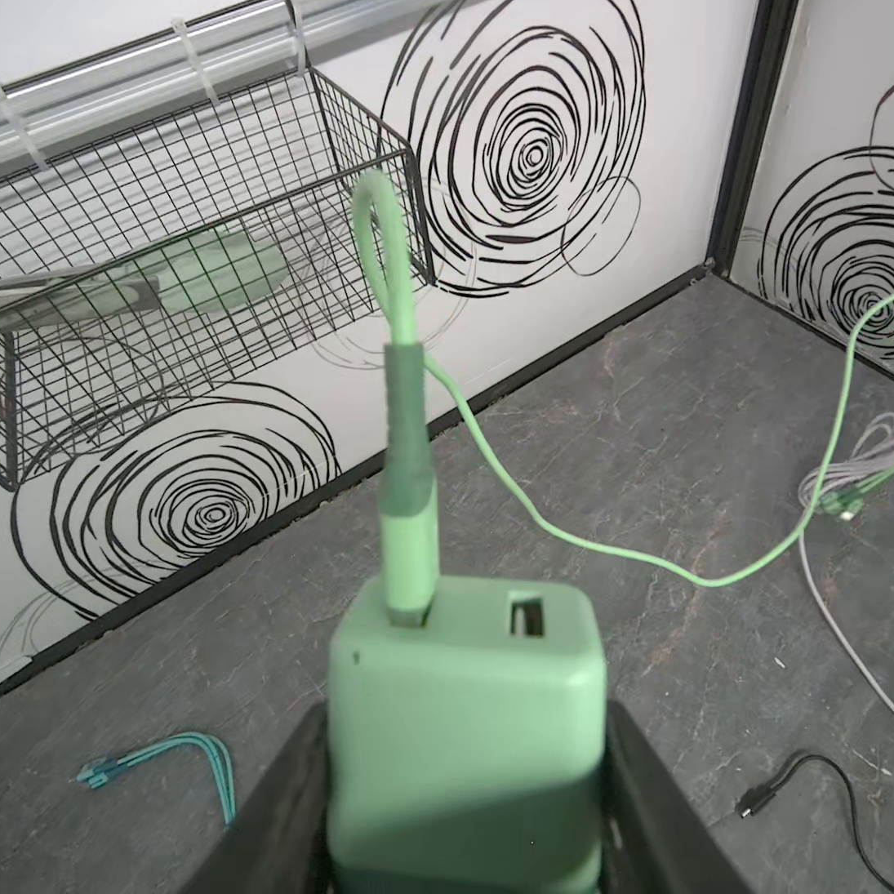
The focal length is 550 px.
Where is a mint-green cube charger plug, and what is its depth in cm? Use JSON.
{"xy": [468, 704], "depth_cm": 7.6}
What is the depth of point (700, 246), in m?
0.80
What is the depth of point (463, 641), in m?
0.08
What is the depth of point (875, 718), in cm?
42.6
